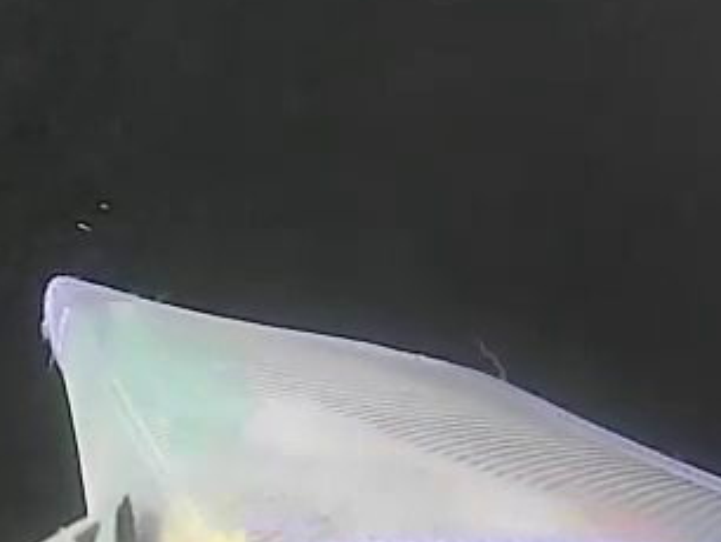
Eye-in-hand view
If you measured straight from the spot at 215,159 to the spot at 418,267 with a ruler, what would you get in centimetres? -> 6.7cm
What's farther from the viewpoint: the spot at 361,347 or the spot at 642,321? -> the spot at 642,321
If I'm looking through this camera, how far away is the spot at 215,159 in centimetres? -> 30.2cm
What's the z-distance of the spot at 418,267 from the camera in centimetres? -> 31.7cm
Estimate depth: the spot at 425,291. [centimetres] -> 31.6cm
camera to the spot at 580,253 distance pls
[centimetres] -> 33.4cm
